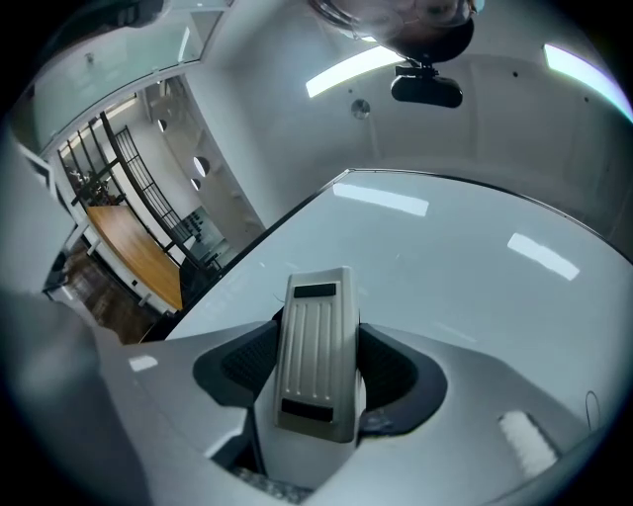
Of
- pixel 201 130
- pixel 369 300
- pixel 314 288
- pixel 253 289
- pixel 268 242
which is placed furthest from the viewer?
pixel 201 130

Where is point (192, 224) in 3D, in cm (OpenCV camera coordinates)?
(-343.3, -71.6, 337.6)

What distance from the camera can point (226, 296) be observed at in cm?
19.3

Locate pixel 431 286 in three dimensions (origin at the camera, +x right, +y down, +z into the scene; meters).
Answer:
(0.116, 0.036, 0.129)

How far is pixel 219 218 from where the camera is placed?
10.370 ft

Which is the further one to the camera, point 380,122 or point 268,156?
point 268,156

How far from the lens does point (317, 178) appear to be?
245.2cm

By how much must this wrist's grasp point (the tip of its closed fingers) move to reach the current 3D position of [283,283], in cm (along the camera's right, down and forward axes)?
(-3.6, -1.2, 7.9)

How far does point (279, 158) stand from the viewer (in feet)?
7.693

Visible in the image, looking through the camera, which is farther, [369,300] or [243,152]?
[243,152]

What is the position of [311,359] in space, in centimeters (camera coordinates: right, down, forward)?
(-0.4, 6.5, 7.9)

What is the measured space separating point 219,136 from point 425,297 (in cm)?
291.1

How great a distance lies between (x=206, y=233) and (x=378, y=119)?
14.916 ft

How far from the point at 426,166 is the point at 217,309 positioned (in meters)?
2.429

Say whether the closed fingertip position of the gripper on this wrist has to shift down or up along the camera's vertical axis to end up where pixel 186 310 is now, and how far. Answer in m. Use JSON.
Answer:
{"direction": "down", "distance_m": 0.046}

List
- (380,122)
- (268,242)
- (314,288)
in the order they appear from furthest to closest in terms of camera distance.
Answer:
(380,122) → (268,242) → (314,288)

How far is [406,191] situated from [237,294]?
1.162 ft

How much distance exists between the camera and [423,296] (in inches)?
4.89

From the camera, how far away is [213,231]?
354.4 cm

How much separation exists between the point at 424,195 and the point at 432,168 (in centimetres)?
208.3

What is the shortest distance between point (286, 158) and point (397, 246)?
274.9cm

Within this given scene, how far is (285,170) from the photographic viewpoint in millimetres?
2490

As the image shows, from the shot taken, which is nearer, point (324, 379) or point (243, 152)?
point (324, 379)

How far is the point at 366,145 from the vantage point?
1759mm

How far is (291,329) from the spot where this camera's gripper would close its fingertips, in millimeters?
18

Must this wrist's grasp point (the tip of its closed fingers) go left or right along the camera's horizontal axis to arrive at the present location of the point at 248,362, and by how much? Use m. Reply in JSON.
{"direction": "left", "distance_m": 0.027}

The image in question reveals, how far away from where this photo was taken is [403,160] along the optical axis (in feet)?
5.566
